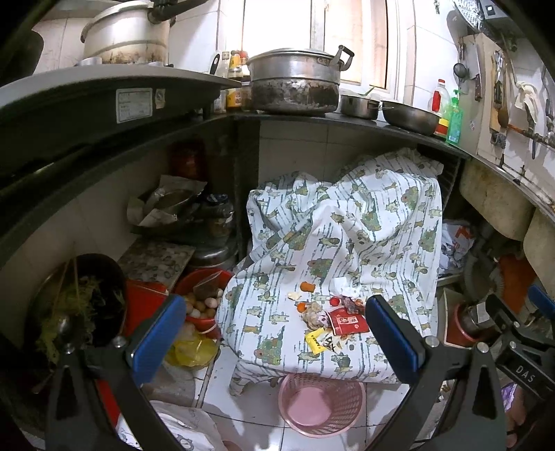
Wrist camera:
Query: What's the z-distance of the surface at [377, 281] from the camera in inches? Tell me briefly.
Result: Somewhere near 24.3 in.
Query: From this vantage point, how far off is the surface at [221, 220] in inches? Tell me briefly.
Result: Roughly 26.3 in.
Query: Now find how far the surface at [183, 179] is from the surface at [221, 220]. [inches] Tell me briefly.
Result: I get 11.9 in.
Query: Please tell me the depth of the surface at [242, 76] as seen from the camera. [inches] Tell me briefly.
Result: The surface at [242, 76] sits about 23.3 in away.
Query: Find the depth of the surface at [324, 158]. [inches] Tell me briefly.
Result: It's about 34.7 in away.
Query: which one closer to camera, the surface at [248, 373] or the surface at [183, 179]? Tell me briefly.
Result: The surface at [248, 373].
Query: Give me the direct distance from the surface at [248, 373] to the surface at [242, 76]. [inches] Tell me briefly.
Result: Estimated: 36.6 in.
Query: What distance is the surface at [198, 278] from the camera at in inches? Tell me briefly.
Result: Somewhere near 29.9 in.
